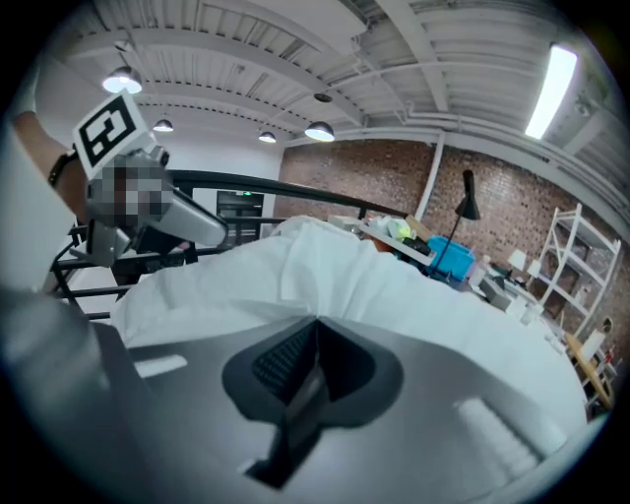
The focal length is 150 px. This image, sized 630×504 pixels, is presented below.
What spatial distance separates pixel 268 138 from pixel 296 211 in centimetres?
255.1

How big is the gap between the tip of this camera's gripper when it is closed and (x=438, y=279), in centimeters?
71.0

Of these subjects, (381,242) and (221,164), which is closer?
(381,242)

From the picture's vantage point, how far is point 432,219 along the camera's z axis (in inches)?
83.51

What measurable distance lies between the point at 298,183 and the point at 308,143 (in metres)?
1.43

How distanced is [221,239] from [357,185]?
11.563ft

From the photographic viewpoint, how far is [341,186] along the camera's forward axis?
3592 millimetres

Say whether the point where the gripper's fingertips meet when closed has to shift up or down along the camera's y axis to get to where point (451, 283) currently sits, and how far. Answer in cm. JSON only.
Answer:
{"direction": "down", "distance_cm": 13.8}

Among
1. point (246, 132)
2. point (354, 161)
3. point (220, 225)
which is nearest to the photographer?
point (220, 225)

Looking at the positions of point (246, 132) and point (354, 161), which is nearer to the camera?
point (354, 161)

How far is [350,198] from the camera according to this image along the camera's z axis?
121.4cm

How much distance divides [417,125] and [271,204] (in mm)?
6070

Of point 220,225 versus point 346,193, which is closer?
point 220,225

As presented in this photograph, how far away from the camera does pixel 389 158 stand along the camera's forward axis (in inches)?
101.86

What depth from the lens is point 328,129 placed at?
6.836ft

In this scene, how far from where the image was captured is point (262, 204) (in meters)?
6.36

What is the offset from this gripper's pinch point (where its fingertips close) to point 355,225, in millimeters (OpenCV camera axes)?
(266, -183, 866)

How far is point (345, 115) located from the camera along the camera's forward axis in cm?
255.2

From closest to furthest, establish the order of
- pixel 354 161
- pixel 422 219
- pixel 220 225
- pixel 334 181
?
1. pixel 220 225
2. pixel 422 219
3. pixel 354 161
4. pixel 334 181

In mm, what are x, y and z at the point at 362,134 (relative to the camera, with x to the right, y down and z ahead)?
(1060, -2592, 2910)

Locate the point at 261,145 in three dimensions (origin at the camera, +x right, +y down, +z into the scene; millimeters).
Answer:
(-2175, -3897, 4929)

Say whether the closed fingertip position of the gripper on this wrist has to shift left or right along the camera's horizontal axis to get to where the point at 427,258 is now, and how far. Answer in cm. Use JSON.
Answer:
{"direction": "right", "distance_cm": 46.0}

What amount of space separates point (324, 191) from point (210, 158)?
18.099 ft

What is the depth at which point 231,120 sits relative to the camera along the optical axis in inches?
150.34

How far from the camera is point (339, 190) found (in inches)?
144.03

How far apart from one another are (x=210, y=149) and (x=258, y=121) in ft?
6.65

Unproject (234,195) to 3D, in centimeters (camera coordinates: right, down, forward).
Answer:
(-337.6, -204.5, 545.1)
